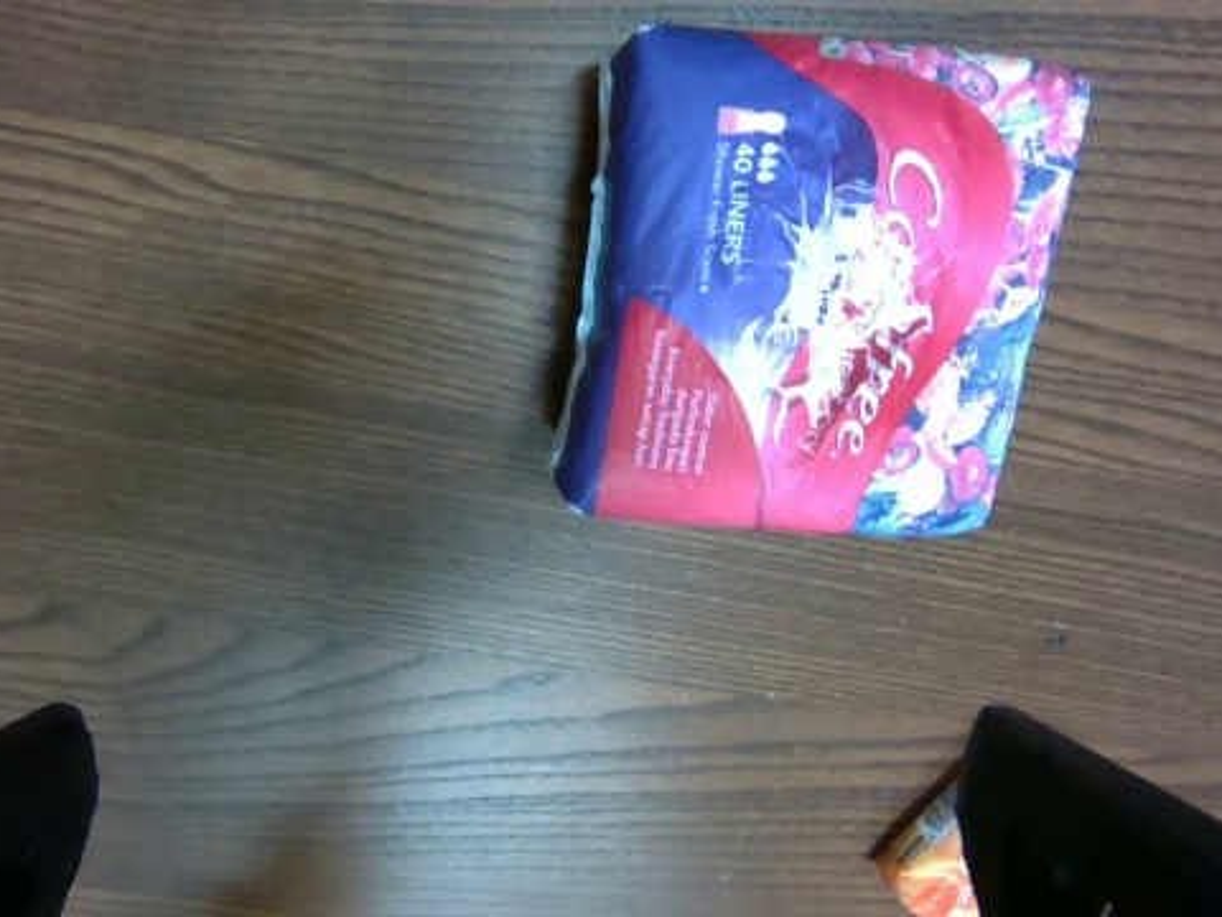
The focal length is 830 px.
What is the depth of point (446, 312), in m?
0.272
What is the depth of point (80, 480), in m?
0.281
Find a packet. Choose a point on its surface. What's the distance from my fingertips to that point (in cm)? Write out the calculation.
Where the fingertips would meet: at (503, 753), depth ≈ 9.5 cm
Packet: at (833, 179), depth ≈ 20.9 cm
Forward = object depth - fingertip depth = 20.9 - 9.5 = 11.4 cm
Right of the fingertips ≈ 8.3 cm
Down from the fingertips ≈ -10.5 cm
Distance = √(forward² + right² + down²) = √(11.4² + 8.3² + (-10.5)²) = 17.6 cm
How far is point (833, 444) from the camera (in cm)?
22.6
